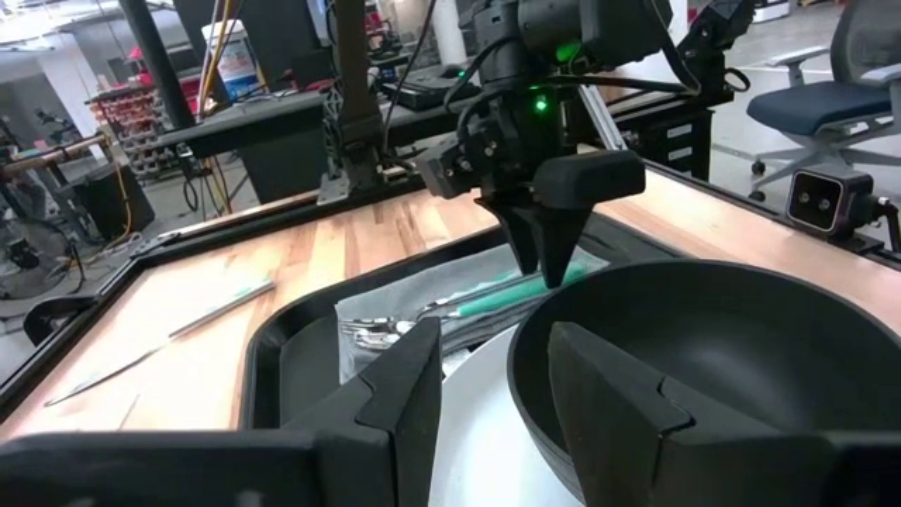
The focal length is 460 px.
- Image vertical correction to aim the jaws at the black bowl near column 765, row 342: down
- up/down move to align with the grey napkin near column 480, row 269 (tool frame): down: 101 millimetres
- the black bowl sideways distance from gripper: right: 146 millimetres
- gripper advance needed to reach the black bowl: 103 millimetres
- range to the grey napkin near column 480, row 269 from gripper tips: 318 millimetres
